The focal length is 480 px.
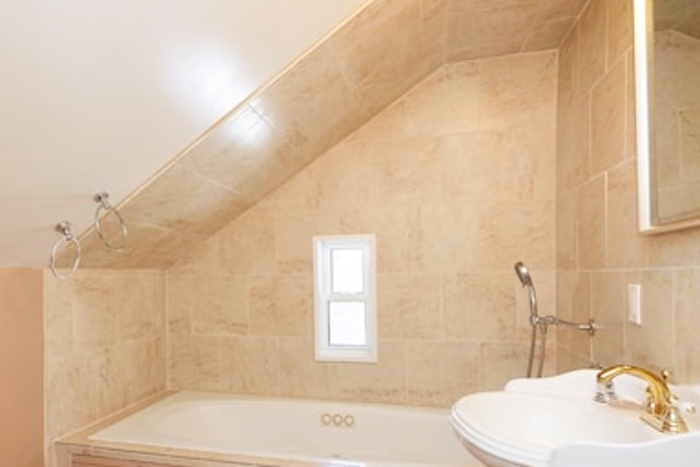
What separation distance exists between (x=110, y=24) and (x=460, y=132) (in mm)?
1970

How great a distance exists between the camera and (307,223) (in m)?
2.77

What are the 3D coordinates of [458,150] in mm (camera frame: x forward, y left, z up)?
(2711, -534, 425)

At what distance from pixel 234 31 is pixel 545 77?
1818 millimetres

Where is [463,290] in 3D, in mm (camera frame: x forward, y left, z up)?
(2655, -568, -315)

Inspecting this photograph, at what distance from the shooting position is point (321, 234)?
2756 millimetres

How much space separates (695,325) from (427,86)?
1799 millimetres

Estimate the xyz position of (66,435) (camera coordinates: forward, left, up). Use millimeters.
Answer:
(1900, 1280, -908)

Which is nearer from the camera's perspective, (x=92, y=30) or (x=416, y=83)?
(x=92, y=30)

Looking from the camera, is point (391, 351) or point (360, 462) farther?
point (391, 351)

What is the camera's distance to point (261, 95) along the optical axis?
183 centimetres

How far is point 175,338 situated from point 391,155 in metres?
1.69

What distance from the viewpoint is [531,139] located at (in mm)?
2682

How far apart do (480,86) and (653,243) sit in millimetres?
1411

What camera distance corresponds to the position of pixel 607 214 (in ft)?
6.34

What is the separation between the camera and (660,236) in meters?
1.54

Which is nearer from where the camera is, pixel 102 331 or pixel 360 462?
pixel 360 462

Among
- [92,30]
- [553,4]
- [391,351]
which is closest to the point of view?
[92,30]

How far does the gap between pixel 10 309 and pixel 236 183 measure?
3.83 feet

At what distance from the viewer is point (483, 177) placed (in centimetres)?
269

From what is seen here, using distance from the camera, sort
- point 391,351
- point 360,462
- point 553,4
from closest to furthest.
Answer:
point 360,462 → point 553,4 → point 391,351

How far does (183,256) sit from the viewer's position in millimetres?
2814

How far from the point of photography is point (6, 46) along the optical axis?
0.94 meters
